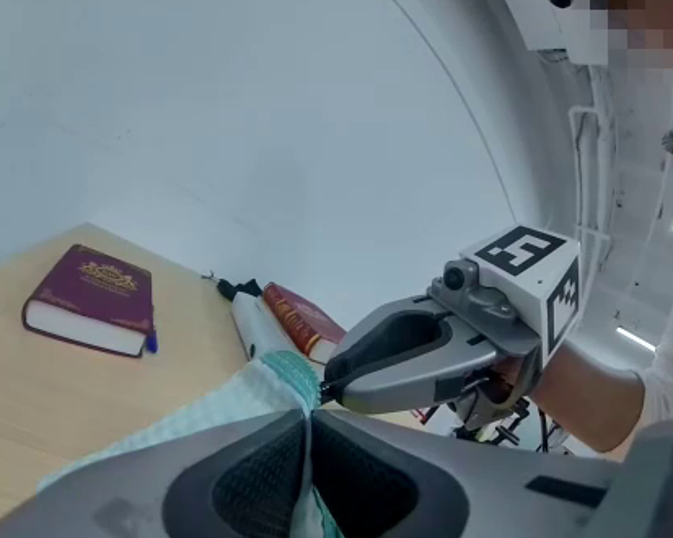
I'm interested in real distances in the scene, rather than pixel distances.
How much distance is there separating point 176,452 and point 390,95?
3.792 feet

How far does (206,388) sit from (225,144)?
675 mm

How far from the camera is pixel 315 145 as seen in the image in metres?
0.81

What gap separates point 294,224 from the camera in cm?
85.5

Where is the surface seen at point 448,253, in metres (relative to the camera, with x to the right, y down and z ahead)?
(0.650, -0.094, 1.397)

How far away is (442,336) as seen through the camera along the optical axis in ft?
0.52

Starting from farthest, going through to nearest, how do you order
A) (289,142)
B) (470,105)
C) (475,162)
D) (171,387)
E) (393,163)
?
(475,162) → (470,105) → (393,163) → (289,142) → (171,387)

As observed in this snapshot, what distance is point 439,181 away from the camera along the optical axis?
117.5cm

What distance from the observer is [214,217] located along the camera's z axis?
2.309 ft

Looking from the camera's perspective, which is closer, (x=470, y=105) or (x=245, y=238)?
(x=245, y=238)

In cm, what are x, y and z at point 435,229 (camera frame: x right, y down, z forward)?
(51.8, -21.0, 126.5)

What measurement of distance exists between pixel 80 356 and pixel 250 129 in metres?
0.73

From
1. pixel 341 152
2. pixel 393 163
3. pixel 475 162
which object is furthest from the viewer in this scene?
pixel 475 162

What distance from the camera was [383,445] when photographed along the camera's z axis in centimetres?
7.0

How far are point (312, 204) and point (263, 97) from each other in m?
0.39

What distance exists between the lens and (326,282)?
1.01m

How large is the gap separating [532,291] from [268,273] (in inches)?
31.83

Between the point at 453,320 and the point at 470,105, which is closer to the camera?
the point at 453,320

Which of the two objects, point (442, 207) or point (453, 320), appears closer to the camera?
point (453, 320)

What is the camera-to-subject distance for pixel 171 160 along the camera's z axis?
589mm

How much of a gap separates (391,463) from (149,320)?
340 mm

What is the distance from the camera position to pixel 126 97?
46.1 centimetres

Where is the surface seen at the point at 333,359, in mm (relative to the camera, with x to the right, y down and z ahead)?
(-1, 59, 155)
